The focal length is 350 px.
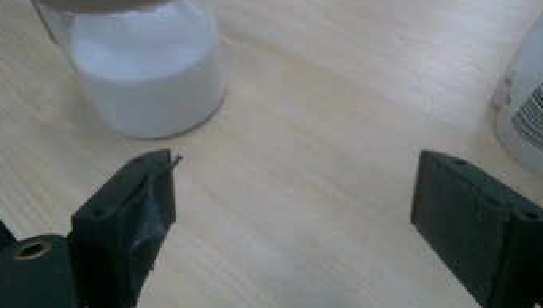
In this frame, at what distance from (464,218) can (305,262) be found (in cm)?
8.3

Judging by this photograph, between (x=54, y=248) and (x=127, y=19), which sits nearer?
(x=54, y=248)

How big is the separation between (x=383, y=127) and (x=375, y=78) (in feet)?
0.139

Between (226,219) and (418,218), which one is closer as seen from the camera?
(418,218)

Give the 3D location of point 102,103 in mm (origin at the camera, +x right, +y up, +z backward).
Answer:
(-88, 26, -176)

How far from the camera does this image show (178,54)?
15.8 cm

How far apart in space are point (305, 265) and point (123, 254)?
99 millimetres

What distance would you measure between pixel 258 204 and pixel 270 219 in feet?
0.034

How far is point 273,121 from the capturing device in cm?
20.2

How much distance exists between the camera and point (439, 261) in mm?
152

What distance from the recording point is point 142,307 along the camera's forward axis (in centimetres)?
13.9

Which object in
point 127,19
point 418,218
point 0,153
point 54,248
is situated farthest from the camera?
point 0,153

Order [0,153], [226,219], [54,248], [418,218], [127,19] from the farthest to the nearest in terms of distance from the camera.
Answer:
[0,153], [226,219], [127,19], [418,218], [54,248]

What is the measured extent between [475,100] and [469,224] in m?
0.163

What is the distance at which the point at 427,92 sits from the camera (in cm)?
21.6

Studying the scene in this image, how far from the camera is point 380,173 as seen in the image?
17.9cm

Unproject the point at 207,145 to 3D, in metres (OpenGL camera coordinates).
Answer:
(-0.036, 0.005, -0.191)

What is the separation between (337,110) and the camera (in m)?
0.207

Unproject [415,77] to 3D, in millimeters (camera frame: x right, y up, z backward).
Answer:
(93, 50, -225)

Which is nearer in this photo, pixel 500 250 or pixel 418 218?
pixel 500 250

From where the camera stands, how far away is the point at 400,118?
0.666ft

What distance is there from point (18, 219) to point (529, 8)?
37.2cm

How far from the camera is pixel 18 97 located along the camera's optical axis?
0.715ft
